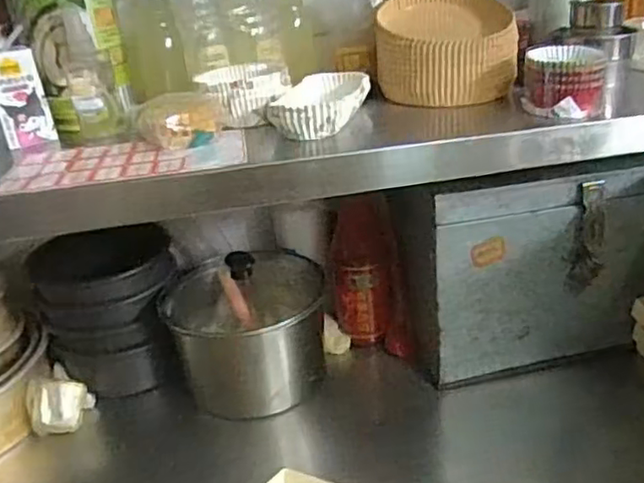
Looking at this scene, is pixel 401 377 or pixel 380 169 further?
pixel 401 377

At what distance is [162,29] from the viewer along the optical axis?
2.279 ft

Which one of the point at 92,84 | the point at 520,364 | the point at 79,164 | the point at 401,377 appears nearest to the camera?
the point at 79,164

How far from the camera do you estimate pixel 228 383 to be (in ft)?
2.466

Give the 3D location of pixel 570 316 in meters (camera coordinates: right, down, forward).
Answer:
(0.291, 0.088, 0.719)

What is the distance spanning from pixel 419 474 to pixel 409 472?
1.3cm

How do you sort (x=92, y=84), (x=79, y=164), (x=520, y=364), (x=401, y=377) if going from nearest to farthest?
(x=79, y=164) → (x=92, y=84) → (x=520, y=364) → (x=401, y=377)

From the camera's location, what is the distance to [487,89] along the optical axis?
649 mm

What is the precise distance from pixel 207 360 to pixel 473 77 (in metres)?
0.423

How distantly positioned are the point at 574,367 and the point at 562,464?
113mm

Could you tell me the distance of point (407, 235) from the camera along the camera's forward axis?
0.795m

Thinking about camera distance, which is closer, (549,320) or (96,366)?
(549,320)

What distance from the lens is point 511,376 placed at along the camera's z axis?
0.749 metres

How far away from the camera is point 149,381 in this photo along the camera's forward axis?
822 millimetres

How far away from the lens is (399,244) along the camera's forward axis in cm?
80.3

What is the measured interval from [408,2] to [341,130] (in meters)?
0.197

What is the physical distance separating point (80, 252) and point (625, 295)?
646 mm

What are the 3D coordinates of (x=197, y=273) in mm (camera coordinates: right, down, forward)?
(-149, 41, 816)

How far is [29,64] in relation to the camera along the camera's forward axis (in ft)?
2.137

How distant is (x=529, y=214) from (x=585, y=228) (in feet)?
0.226

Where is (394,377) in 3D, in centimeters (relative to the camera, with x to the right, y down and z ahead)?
(9.8, 17.8, 82.7)

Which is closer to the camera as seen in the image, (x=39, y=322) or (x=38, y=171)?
(x=38, y=171)

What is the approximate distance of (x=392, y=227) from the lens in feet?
2.629
